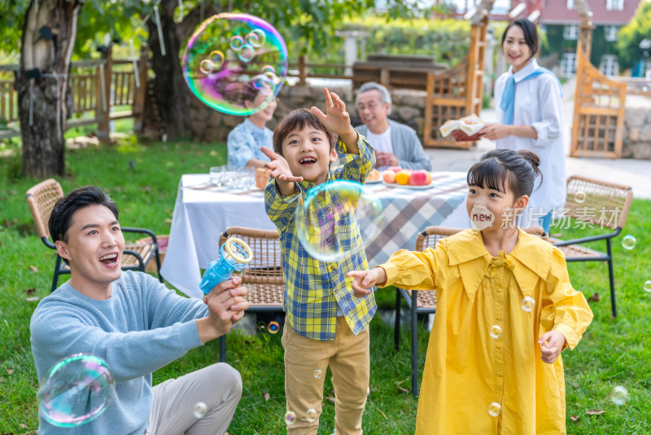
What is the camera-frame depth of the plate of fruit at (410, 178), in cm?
421.9
